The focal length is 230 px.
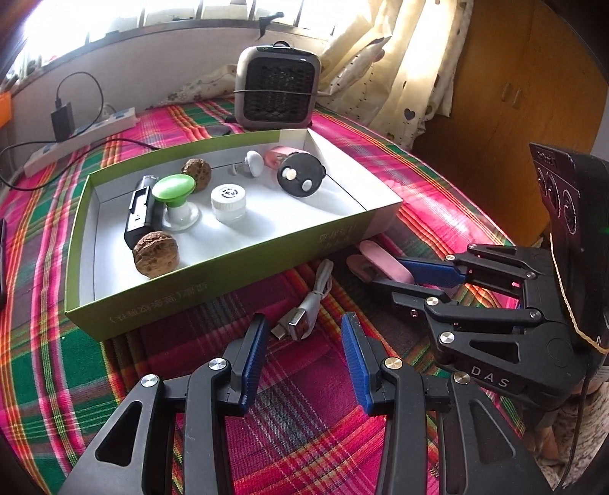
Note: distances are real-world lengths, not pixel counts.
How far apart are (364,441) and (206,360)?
0.09 m

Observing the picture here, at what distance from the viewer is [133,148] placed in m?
0.23

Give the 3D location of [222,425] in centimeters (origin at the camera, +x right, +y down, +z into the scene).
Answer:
(-2.4, 5.0, 5.4)

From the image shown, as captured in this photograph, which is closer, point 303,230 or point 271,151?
point 303,230

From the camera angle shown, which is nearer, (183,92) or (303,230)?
(303,230)

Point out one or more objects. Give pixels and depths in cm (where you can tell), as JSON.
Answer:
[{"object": "green-walled cardboard box", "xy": [228, 267], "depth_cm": 11.5}, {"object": "white USB cable", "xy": [305, 305]}, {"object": "white jar", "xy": [227, 202], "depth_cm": 15.8}, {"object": "black case", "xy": [139, 215], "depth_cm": 13.1}, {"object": "power strip", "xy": [80, 137]}, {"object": "grey fan heater", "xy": [276, 88], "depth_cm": 25.8}]

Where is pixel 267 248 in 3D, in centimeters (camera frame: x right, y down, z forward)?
(-1.9, -0.6, 12.2)

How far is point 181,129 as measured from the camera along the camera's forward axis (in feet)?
0.92

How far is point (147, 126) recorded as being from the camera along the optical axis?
0.937ft

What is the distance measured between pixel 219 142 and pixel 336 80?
44.3 centimetres

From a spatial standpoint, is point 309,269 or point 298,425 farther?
point 309,269

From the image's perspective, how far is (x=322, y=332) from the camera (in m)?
0.13

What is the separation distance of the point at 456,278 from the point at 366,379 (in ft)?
0.33

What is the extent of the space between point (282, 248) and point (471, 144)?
101.0cm

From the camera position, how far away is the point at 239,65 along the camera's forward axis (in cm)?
22.8

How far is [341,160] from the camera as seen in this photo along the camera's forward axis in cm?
21.8

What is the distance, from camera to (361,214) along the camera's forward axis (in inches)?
5.98

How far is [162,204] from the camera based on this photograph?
0.524ft
